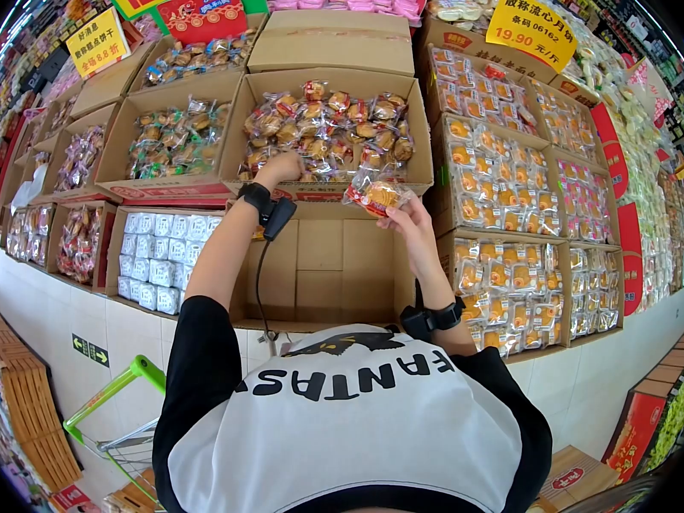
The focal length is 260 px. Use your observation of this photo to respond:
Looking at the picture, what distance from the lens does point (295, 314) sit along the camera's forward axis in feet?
2.101

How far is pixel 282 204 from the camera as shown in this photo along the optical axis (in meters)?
0.404

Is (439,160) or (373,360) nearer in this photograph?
(373,360)

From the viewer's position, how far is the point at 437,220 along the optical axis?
0.590 m

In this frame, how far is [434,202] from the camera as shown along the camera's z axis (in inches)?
24.02

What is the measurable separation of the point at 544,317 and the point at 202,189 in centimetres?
84.5

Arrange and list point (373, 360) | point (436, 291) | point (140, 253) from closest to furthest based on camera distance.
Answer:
point (373, 360), point (436, 291), point (140, 253)

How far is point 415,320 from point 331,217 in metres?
0.368

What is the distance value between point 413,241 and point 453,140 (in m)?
0.354

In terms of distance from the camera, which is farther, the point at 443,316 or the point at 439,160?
the point at 439,160

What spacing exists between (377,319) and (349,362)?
0.401 m

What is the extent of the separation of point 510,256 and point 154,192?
0.870m

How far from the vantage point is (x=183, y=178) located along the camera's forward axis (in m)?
0.442

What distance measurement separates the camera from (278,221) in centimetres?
39.8

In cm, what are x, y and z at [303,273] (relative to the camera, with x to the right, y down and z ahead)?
(-9.5, 4.3, 65.1)

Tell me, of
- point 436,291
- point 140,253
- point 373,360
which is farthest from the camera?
point 140,253

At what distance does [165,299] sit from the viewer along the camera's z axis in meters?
0.542

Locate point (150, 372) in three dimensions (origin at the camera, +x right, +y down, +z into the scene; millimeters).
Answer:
(-343, 216, 347)

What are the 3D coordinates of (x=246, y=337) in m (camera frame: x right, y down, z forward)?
(-0.500, 0.431, 1.278)

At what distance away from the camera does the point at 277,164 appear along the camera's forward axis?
402 millimetres

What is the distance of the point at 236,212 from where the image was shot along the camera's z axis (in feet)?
1.130

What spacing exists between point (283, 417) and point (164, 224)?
2.023ft
